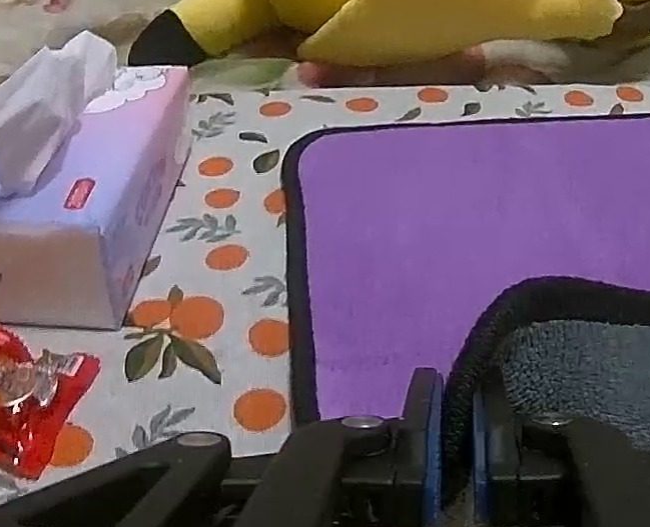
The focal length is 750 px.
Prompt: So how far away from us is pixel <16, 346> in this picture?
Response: 30.0 centimetres

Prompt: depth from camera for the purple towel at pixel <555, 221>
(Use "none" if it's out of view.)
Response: 36.6 centimetres

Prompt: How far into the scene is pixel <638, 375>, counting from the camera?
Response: 16.6 centimetres

